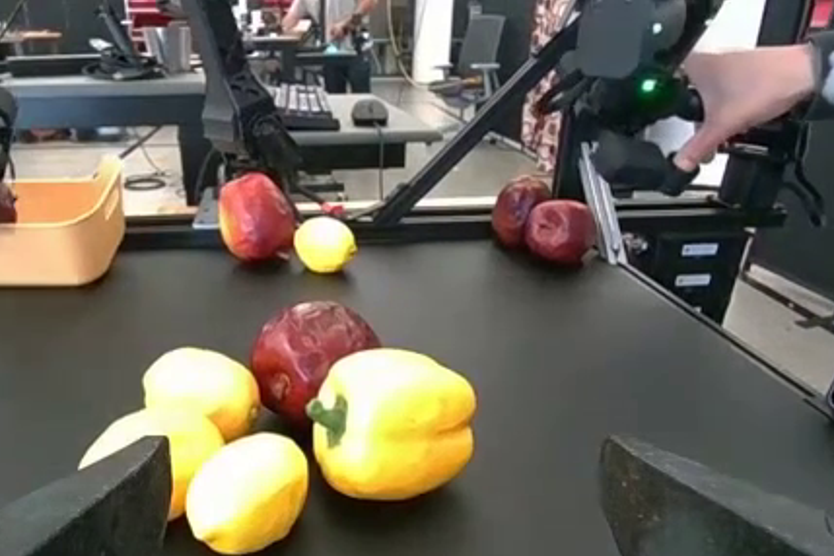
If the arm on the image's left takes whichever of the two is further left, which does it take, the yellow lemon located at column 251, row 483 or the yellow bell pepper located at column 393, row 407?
the yellow lemon

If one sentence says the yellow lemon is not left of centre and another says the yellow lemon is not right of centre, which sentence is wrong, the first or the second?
the first

